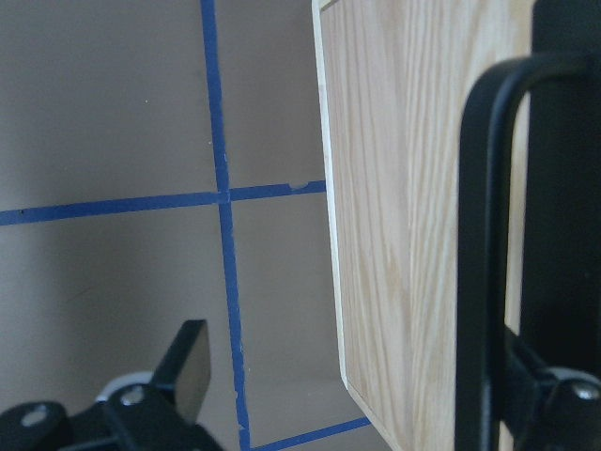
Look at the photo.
**Question:** When you look at this photo, can you tell me which of the two, the handle seen at (x=479, y=263) or pixel (x=240, y=388), is positioned farther away from the camera that took it? Return JSON.
**Answer:** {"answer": "pixel (x=240, y=388)"}

**Question:** How far is it from pixel (x=271, y=298) over to pixel (x=533, y=171)? Answer in cm. No need to be exact. Return JSON.
**Answer:** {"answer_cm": 26}

**Question:** Out of pixel (x=145, y=334) and pixel (x=533, y=171), which one is the farther away? Return JSON.
**Answer:** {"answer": "pixel (x=145, y=334)"}

**Question:** What's the length of the vector from pixel (x=240, y=401) to the handle seen at (x=479, y=263)? Answer in cm. No need to be exact. Return JSON.
**Answer:** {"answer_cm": 32}

**Question:** Checking: how far is pixel (x=223, y=371) from my camera right now? Answer in cm. No need to be exact. Return JSON.
**Answer:** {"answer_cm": 37}

